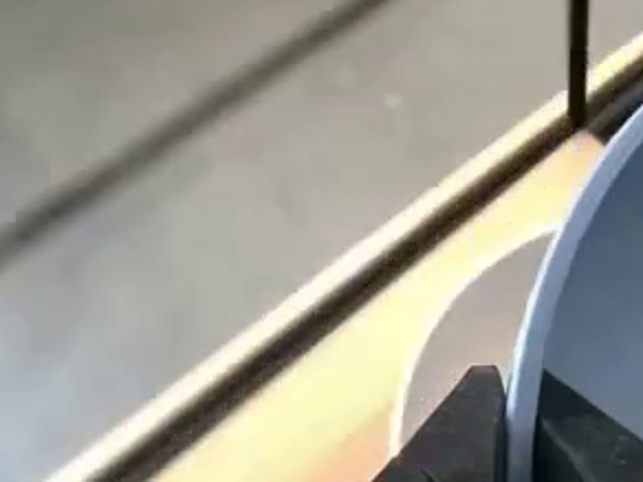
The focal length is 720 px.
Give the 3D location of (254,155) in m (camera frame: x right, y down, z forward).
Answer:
(-0.135, -0.183, 1.591)

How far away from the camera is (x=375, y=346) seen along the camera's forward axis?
304 mm

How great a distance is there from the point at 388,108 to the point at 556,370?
4.760ft

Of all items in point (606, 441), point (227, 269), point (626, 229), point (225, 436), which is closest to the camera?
point (606, 441)

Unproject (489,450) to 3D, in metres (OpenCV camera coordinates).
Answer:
(0.018, 0.022, 0.074)

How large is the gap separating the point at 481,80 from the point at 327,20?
0.44m

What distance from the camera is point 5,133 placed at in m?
1.91

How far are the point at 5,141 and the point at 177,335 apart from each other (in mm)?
791

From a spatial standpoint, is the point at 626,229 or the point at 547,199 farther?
the point at 547,199

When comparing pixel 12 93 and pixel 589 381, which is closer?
pixel 589 381

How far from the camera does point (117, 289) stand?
153.8 centimetres

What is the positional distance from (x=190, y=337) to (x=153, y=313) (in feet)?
0.36

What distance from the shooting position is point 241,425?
0.31m

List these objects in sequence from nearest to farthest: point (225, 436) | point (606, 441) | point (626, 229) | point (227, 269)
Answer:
point (606, 441), point (626, 229), point (225, 436), point (227, 269)

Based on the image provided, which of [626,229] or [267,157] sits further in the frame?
[267,157]

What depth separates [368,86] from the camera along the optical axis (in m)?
1.58

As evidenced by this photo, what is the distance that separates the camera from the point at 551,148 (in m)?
0.34

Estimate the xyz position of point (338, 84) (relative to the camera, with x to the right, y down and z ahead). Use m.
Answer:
(0.044, -0.345, 1.611)

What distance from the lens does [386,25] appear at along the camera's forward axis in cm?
165.8

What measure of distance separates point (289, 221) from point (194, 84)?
0.50 metres

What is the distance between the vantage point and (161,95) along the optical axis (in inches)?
70.09

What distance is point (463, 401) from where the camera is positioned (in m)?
0.09

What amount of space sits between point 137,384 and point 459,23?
3.335 ft
